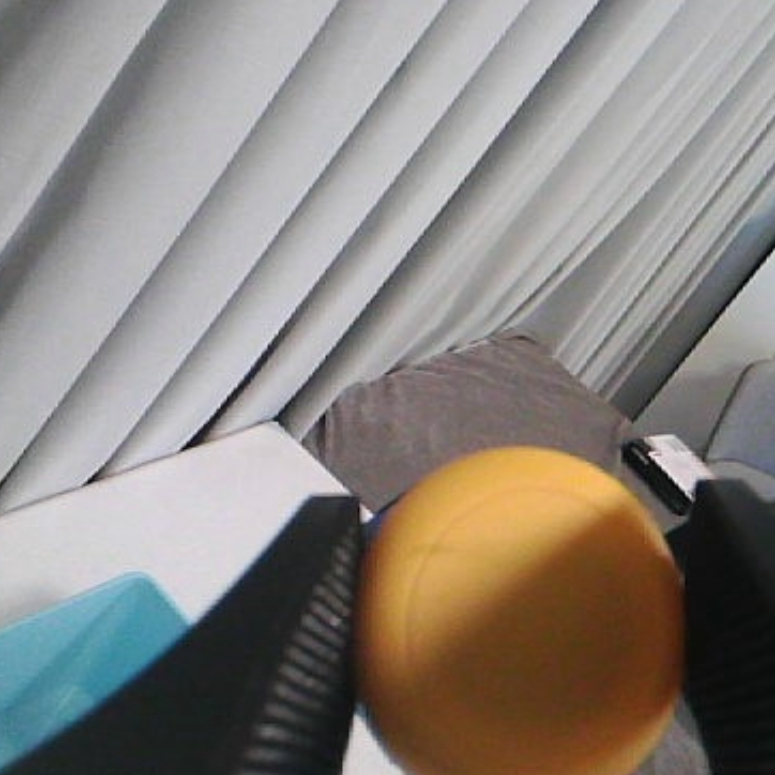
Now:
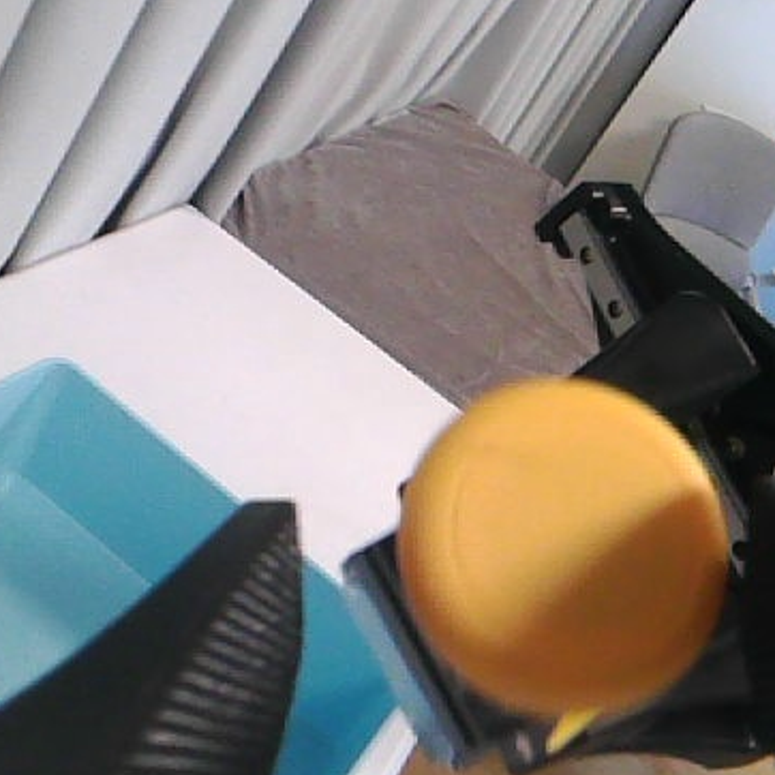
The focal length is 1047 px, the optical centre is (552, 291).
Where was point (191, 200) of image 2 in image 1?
[277, 417]
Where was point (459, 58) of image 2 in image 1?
[542, 294]
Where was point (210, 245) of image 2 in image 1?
[288, 460]
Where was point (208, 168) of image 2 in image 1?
[298, 387]
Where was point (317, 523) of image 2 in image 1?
[361, 769]
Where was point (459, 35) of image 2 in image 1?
[544, 273]
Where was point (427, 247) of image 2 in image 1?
hidden
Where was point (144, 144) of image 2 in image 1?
[245, 365]
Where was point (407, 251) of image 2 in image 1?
hidden
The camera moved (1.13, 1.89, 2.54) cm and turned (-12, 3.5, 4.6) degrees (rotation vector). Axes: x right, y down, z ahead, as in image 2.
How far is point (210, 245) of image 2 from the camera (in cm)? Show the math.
Same point in image 1: (288, 460)
Lens distortion: small
With the camera's turn undone = (288, 460) rotated by (12, -3.5, -4.6) degrees = (229, 264)
Parallax in x = 229 - 210 = 19 px
Pixels from centre = 229 - 552 = -323 px
Depth = (focal length * move right - pixels from centre * move ahead) / parallax = (1047 * 1.13 - (-323) * 2.54) / 19 = (1183.11 - (-820.42)) / 19 = 2003.53 / 19 = 105.4 cm
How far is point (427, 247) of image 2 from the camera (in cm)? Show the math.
Same point in image 1: hidden, so can't triangulate
Estimated depth ~ 130.6 cm
